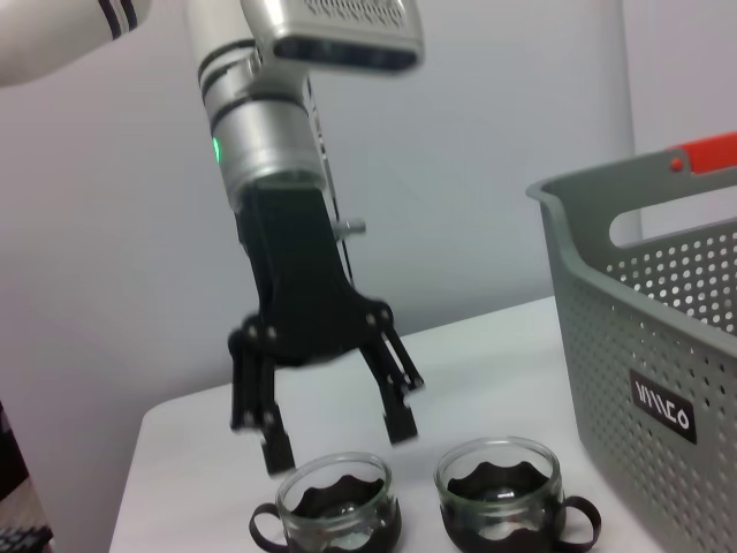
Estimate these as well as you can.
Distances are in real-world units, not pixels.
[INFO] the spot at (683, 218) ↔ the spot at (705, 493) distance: 20.3 inches
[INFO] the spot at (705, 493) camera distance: 12.9 inches
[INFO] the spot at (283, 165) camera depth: 15.7 inches
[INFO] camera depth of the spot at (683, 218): 30.7 inches
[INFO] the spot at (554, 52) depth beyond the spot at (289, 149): 14.6 inches
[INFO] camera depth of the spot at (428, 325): 33.8 inches
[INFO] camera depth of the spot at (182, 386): 31.5 inches
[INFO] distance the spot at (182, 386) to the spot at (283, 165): 18.6 inches
